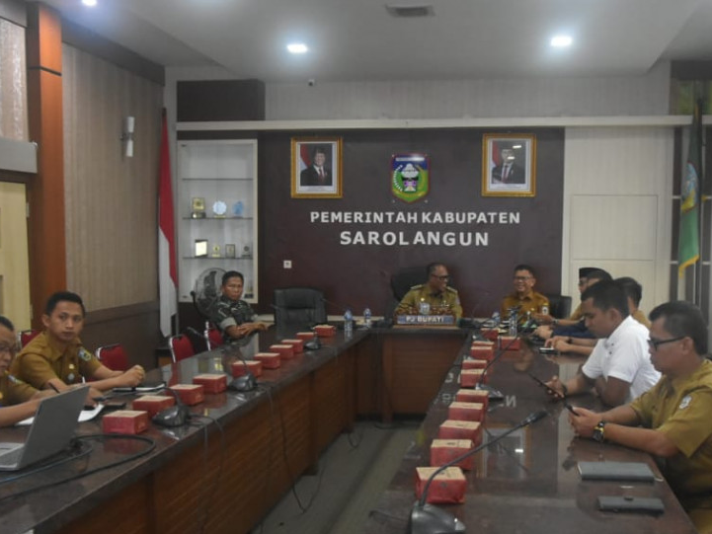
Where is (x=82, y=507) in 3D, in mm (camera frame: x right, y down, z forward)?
(-673, 595, 1912)

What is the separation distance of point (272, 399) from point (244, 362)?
0.88ft

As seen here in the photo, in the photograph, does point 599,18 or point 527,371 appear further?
point 599,18

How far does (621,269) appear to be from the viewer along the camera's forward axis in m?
7.51

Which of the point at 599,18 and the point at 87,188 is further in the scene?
the point at 87,188

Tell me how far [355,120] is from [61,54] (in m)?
2.78

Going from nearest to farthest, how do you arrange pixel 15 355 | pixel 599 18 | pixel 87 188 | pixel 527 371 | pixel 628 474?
pixel 628 474 → pixel 15 355 → pixel 527 371 → pixel 599 18 → pixel 87 188

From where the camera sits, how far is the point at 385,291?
25.8 feet

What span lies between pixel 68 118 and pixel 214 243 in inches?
83.4

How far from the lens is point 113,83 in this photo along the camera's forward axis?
705cm

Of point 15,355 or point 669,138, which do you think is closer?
point 15,355

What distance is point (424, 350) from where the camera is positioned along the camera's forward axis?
5926 millimetres

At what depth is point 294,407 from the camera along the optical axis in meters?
4.27

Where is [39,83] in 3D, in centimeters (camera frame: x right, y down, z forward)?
(-229, -132, 578)

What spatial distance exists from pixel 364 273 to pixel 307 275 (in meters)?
0.59

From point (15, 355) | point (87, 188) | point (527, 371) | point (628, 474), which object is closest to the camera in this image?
point (628, 474)

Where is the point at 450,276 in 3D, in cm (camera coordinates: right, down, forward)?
(95, 10, 774)

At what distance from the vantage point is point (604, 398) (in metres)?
3.11

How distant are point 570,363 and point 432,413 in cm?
156

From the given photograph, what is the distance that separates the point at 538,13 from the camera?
205 inches

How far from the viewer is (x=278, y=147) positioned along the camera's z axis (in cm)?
796

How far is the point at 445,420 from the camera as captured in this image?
8.36 ft

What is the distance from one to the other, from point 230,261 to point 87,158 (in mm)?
1906
